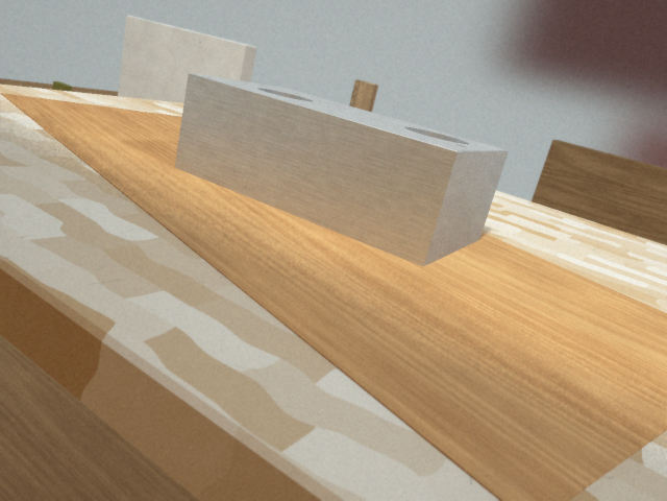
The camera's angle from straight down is 72°.
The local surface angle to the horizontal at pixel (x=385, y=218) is 90°.
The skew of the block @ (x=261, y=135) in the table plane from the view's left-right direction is 31°.
